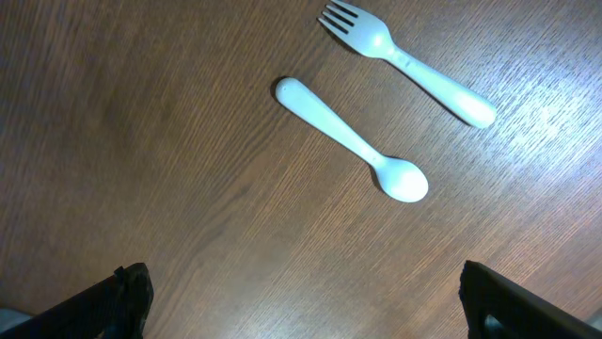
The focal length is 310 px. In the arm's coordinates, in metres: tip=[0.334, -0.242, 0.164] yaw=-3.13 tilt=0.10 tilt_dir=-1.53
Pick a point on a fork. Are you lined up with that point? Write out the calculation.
Fork: at (362, 31)
Where the gripper would land: (300, 143)
Gap right in the picture ≈ 0.044 m
Gap up in the picture ≈ 0.085 m
Picture right, in the arm's axes = (cos(yaw), sin(yaw)) = (cos(-3.13), sin(-3.13)) = (-1.000, -0.012)
Picture up, in the arm's axes = (-sin(yaw), cos(yaw)) = (0.012, -1.000)
Move = gap right × picture right + gap up × picture up = 0.044 × (-1.000, -0.012) + 0.085 × (0.012, -1.000) = (-0.043, -0.086) m
New position = tip + move = (0.334, -0.242) + (-0.043, -0.086) = (0.291, -0.328) m
Distance to move = √((-0.043)² + (-0.086)²) = 0.096 m
Lined up (within 0.02 m)? 0.096 ≥ 0.02, so no
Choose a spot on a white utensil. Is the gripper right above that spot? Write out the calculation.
White utensil: at (402, 179)
Where the gripper would land: (300, 143)
Gap right in the picture ≈ 0.086 m
Gap up in the picture ≈ -0.029 m
Picture right, in the arm's axes = (cos(yaw), sin(yaw)) = (cos(-3.13), sin(-3.13)) = (-1.000, -0.012)
Picture up, in the arm's axes = (-sin(yaw), cos(yaw)) = (0.012, -1.000)
Move = gap right × picture right + gap up × picture up = 0.086 × (-1.000, -0.012) + (-0.029) × (0.012, -1.000) = (-0.086, 0.028) m
New position = tip + move = (0.334, -0.242) + (-0.086, 0.028) = (0.248, -0.214) m
Distance to move = √((-0.086)² + 0.028²) = 0.090 m
Lined up (within 0.02 m)? 0.090 ≥ 0.02, so no
